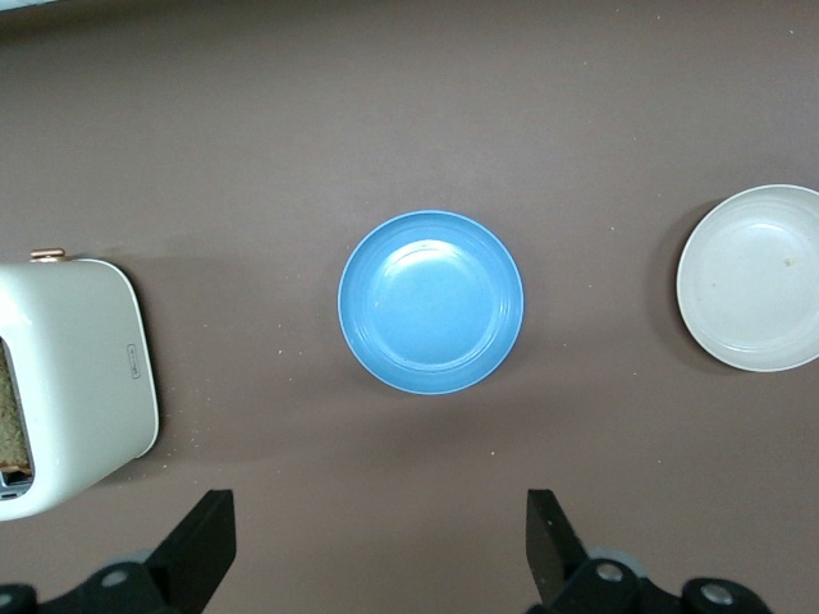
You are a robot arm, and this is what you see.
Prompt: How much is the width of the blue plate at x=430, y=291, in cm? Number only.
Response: 19.9

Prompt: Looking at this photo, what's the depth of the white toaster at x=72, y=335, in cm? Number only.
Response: 44.5

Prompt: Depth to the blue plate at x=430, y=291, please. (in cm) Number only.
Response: 54.7

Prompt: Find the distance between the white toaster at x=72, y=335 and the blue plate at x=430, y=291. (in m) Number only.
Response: 0.346

